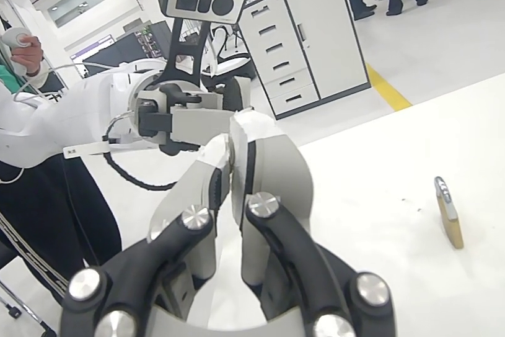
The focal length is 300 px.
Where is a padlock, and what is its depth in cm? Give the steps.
Pixel: (449, 211)
Edge pixels: (440, 176), (457, 249)
Size in the image = sqrt((457 - 440)**2 + (249 - 176)**2) = 75 px
Real size ~ 7.0 cm
Depth = focal length * real size / size in the image = 300 * 7.0 / 75 = 28.0 cm
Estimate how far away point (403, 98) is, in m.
1.81
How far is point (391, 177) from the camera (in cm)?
37.9
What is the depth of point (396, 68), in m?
2.26
